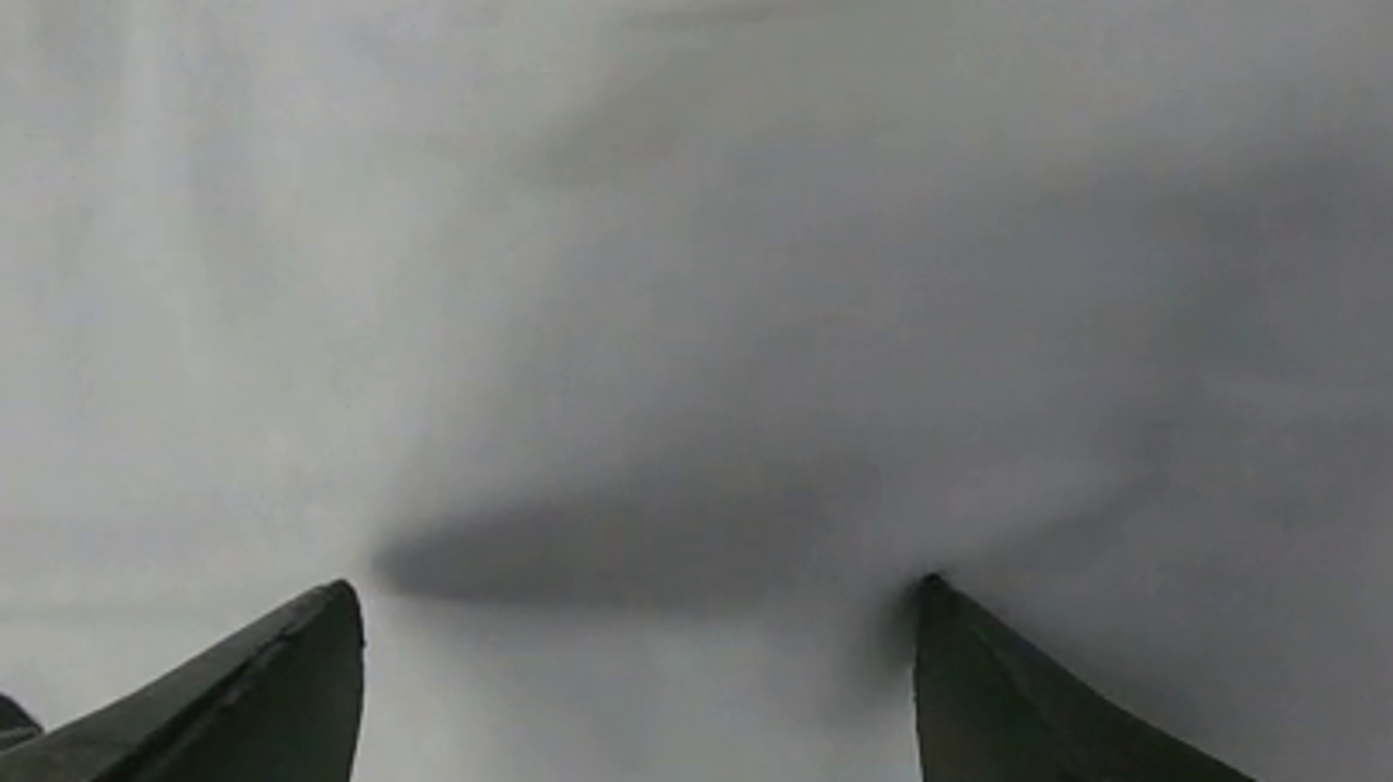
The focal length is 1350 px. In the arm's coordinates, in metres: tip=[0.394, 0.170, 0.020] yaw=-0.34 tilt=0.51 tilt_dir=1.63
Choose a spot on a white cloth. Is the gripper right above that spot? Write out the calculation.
White cloth: at (619, 152)
Going straight down, the gripper lands at: (647, 592)
Gap right in the picture ≈ -0.003 m
Gap up in the picture ≈ 0.050 m
Picture right, in the arm's axes = (cos(yaw), sin(yaw)) = (cos(-0.34), sin(-0.34)) = (0.943, -0.333)
Picture up, in the arm's axes = (-sin(yaw), cos(yaw)) = (0.333, 0.943)
Move = gap right * picture right + gap up * picture up = -0.003 * (0.943, -0.333) + 0.050 * (0.333, 0.943) = (0.014, 0.048) m
Goal = tip + move = (0.394, 0.170) + (0.014, 0.048) = (0.408, 0.218) m
Length of the move = sqrt(0.014^2 + 0.048^2) = 0.050 m
Lined up (within 0.02 m)? 0.050 >= 0.02, so no
